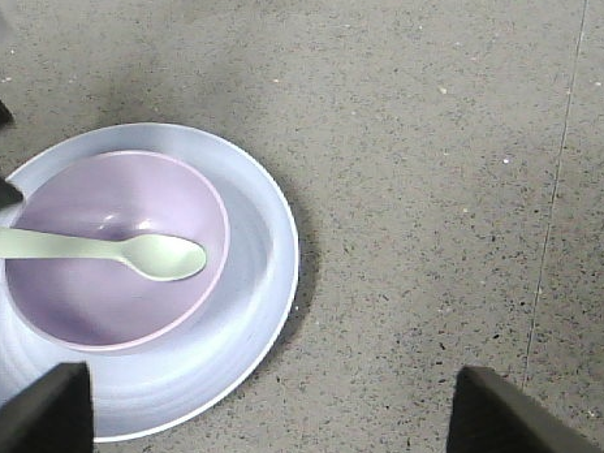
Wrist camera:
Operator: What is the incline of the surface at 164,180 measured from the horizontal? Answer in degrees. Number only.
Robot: 68
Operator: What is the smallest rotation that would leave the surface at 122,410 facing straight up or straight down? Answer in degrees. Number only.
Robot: 24
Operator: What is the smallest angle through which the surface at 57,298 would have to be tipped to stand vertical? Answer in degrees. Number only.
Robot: 29
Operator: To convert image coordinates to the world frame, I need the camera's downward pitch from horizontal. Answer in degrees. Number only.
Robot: 58
